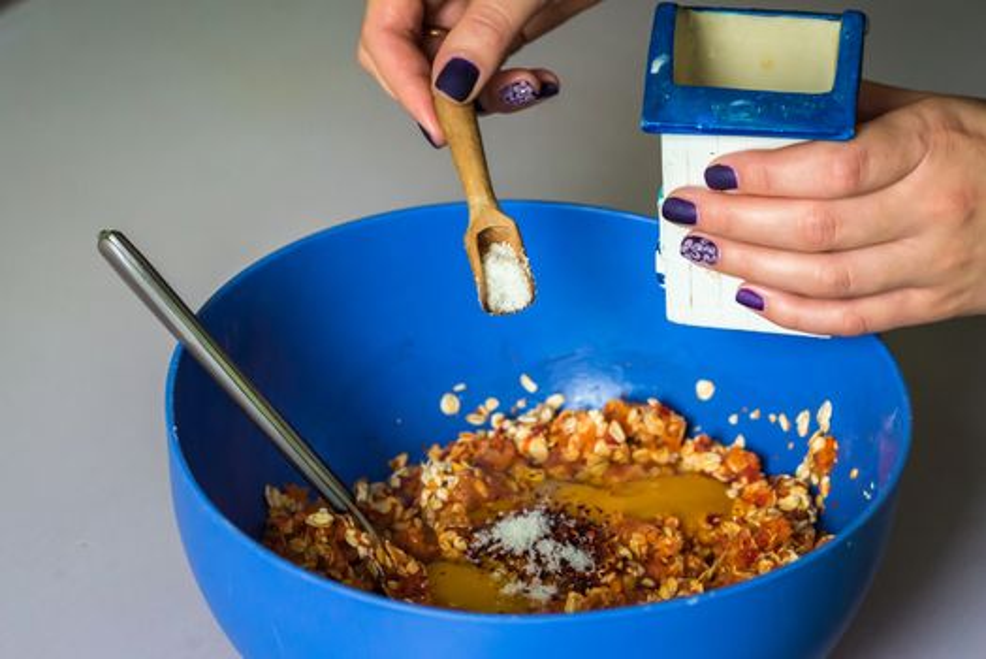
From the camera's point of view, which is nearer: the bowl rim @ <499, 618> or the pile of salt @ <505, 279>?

bowl rim

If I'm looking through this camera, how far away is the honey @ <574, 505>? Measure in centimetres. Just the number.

83.0

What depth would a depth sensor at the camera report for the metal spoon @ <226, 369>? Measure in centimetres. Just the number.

73.4

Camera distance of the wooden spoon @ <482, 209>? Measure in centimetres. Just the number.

75.8

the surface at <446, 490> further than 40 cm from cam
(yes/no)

Yes.

